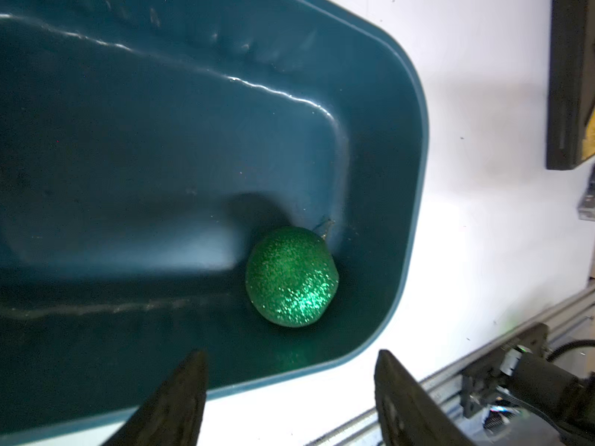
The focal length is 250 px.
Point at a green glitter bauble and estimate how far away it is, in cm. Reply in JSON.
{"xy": [290, 273], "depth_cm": 14.2}
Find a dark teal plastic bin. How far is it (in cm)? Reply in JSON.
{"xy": [144, 132], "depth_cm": 13.8}
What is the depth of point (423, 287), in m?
0.262
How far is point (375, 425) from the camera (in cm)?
26.2
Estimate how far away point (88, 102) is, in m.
0.126
